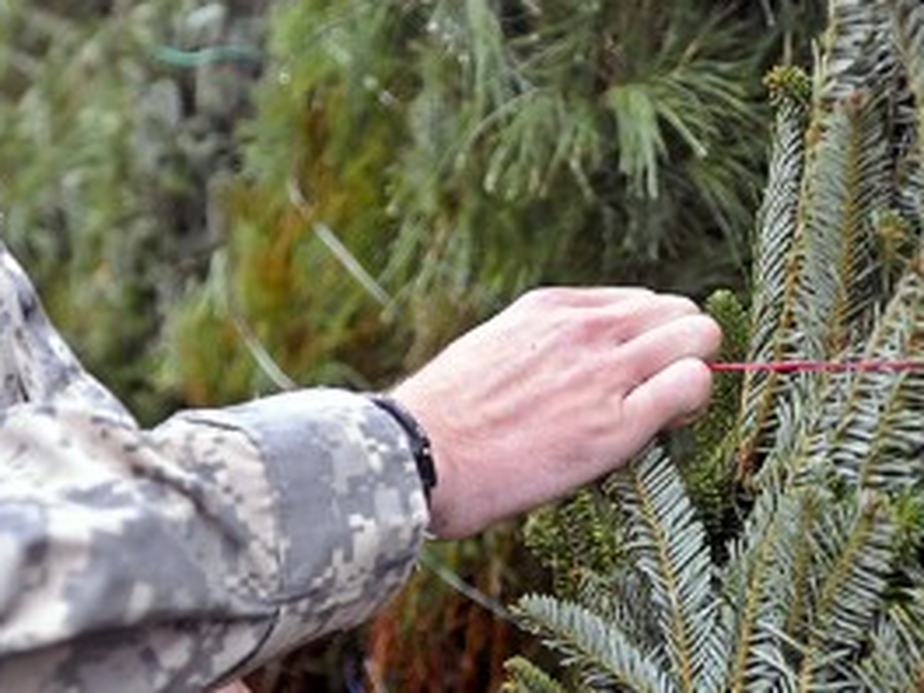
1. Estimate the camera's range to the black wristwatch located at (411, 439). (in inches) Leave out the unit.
41.4
